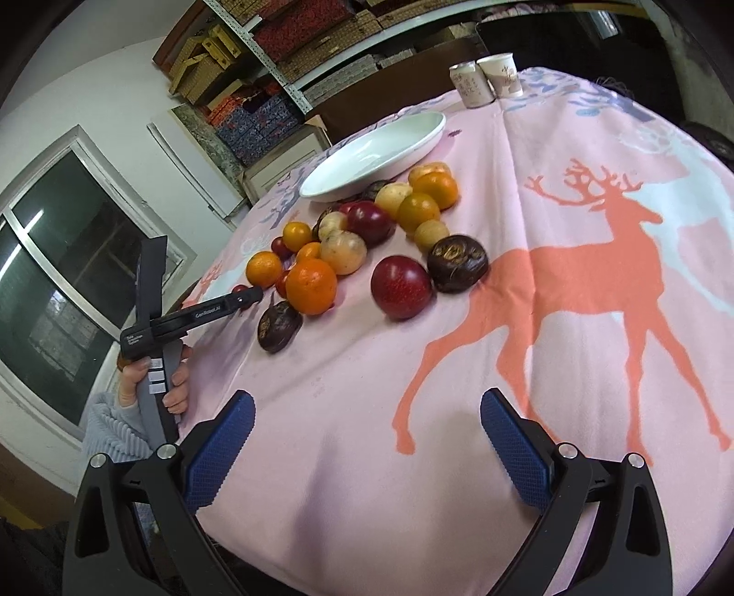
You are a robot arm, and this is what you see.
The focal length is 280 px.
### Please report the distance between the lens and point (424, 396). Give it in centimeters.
13.7 cm.

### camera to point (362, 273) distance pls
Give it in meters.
0.241 m.

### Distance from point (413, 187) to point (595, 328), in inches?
8.2 in.

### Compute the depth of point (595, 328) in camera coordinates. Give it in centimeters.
10.4 cm.

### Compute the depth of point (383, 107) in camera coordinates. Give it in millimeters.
1025 mm.

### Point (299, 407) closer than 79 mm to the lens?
Nope.

